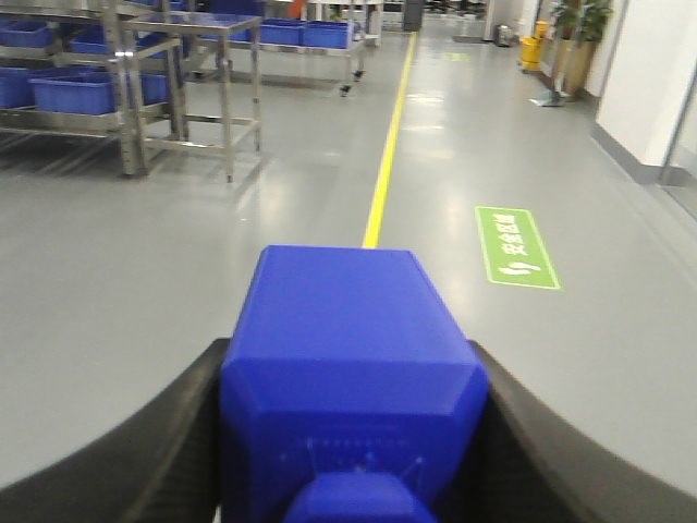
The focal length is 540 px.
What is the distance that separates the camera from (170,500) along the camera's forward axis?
7.1 cm

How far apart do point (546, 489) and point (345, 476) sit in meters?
0.030

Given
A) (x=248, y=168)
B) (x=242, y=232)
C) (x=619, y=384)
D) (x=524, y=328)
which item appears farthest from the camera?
(x=248, y=168)

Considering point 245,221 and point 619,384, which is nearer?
point 619,384

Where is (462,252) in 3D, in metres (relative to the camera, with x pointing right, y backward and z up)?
(0.478, -2.305, -0.036)

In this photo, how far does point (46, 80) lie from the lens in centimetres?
262.9

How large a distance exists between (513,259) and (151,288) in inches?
56.51

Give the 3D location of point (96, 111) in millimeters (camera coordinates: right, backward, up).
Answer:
(-1241, -2659, 647)

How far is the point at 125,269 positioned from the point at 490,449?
215.7 cm

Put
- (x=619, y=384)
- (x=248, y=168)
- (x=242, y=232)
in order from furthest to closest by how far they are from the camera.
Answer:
(x=248, y=168) > (x=242, y=232) > (x=619, y=384)

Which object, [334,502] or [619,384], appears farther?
[619,384]

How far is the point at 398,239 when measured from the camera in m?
2.381

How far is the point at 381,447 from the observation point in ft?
0.289

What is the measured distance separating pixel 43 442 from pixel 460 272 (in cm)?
148.8

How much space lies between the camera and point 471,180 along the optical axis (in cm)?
309.1

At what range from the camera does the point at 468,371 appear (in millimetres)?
96

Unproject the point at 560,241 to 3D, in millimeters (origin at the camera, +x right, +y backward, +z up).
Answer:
(940, -2433, 11)

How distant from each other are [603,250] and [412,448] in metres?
2.536

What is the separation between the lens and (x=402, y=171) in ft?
10.396

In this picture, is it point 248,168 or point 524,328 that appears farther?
point 248,168

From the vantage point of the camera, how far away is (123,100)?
2689 millimetres

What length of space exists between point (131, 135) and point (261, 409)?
9.801 ft

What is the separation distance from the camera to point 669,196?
296.8cm
